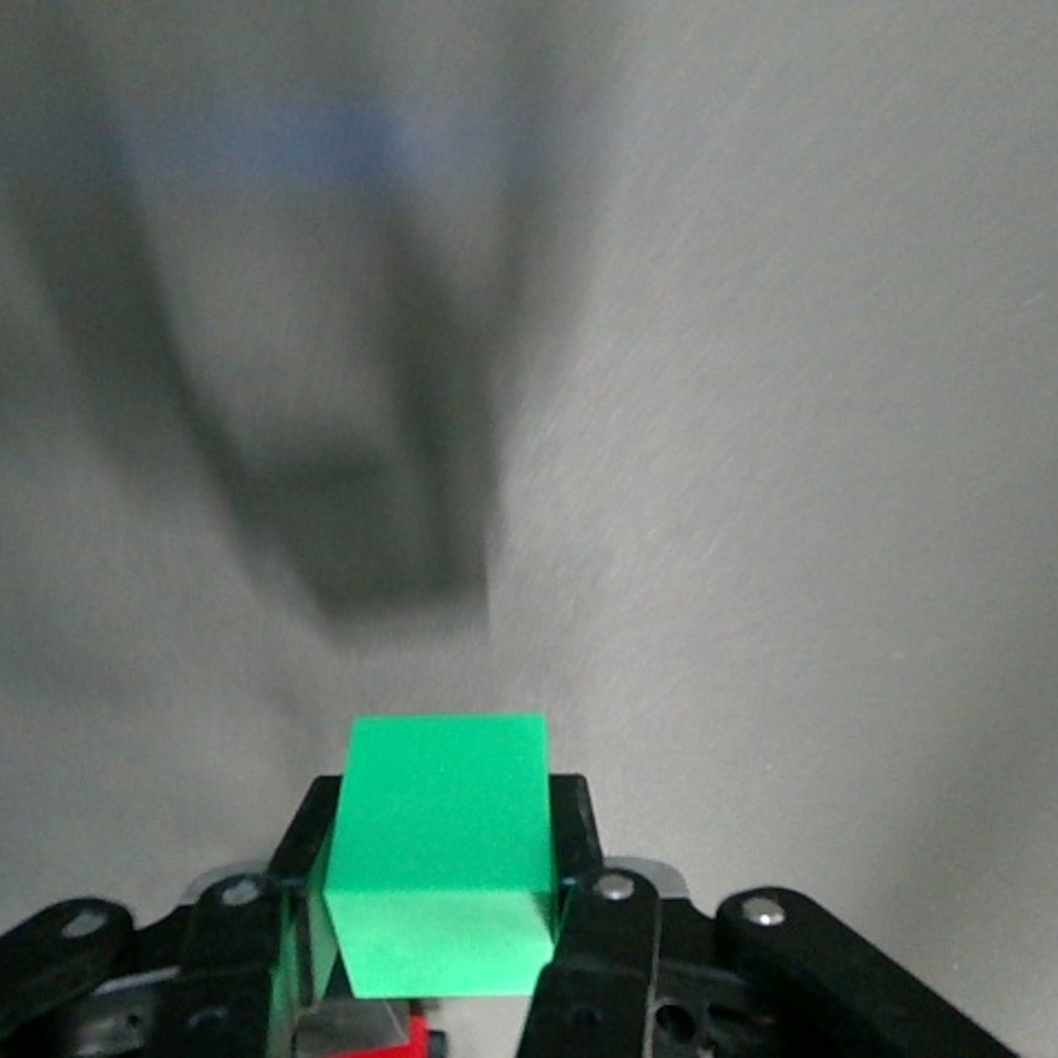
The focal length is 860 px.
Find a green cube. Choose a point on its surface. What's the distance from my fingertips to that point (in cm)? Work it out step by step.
Where the fingertips would meet: pixel (451, 861), depth ~ 16.4 cm
Green cube: pixel (437, 891), depth ~ 12.6 cm
Ahead = object depth - fingertip depth = 12.6 - 16.4 = -3.8 cm
Right of the fingertips ~ 0.0 cm
Down from the fingertips ~ -1.0 cm
Distance = sqrt(ahead**2 + right**2 + down**2) = sqrt((-3.8)**2 + 0.0**2 + (-1.0)**2) = 3.9 cm
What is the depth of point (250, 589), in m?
0.178
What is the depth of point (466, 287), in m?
0.143
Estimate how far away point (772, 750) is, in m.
0.230
